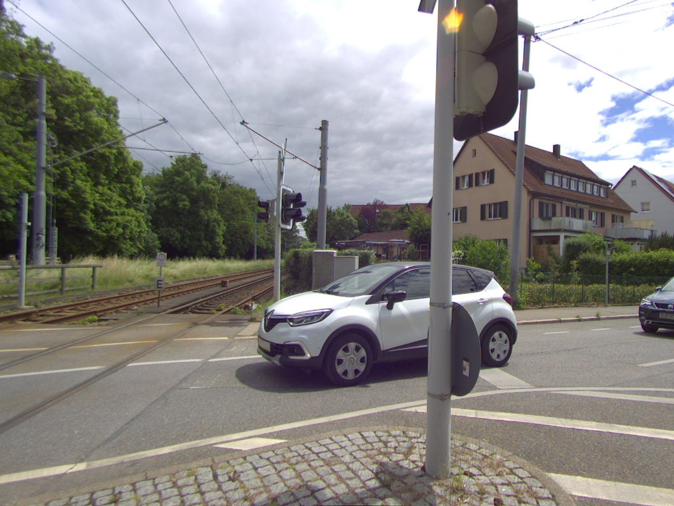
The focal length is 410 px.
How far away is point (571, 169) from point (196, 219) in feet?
184

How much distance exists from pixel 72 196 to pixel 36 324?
89.0 feet

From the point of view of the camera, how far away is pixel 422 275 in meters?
2.65

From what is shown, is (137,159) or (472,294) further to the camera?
(137,159)

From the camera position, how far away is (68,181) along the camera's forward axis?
31225mm

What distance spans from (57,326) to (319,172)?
1215 centimetres

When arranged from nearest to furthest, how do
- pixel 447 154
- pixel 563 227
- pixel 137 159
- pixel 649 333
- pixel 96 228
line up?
1. pixel 447 154
2. pixel 649 333
3. pixel 563 227
4. pixel 96 228
5. pixel 137 159

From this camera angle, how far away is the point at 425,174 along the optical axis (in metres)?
2.68

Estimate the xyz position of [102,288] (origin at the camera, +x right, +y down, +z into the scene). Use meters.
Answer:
(-8.26, 1.22, 15.19)

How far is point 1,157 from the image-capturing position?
73.7ft

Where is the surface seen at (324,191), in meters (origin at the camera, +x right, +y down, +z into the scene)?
(-0.50, -2.57, 18.10)

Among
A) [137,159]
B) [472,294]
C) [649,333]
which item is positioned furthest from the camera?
[137,159]

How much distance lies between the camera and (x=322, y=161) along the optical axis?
1812 cm

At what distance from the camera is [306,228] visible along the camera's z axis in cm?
6292

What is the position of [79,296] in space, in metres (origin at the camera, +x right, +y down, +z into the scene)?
(-8.15, 1.32, 13.71)

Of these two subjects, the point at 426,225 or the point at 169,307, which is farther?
the point at 169,307

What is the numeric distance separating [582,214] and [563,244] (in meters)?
9.92

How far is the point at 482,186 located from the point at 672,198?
28.6 metres

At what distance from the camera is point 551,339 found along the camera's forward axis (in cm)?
788

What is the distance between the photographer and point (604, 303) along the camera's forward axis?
53.6ft

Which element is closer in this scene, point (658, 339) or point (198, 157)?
point (658, 339)

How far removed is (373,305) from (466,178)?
32.8 meters

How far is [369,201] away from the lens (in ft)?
207
